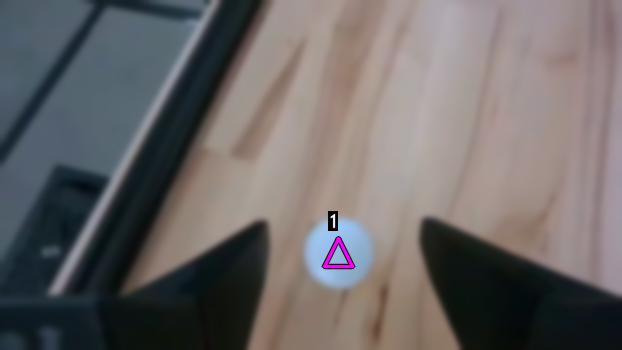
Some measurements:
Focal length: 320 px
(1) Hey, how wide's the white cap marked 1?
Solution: Maybe 25 mm.
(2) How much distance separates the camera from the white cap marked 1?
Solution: Estimated at 116 mm.
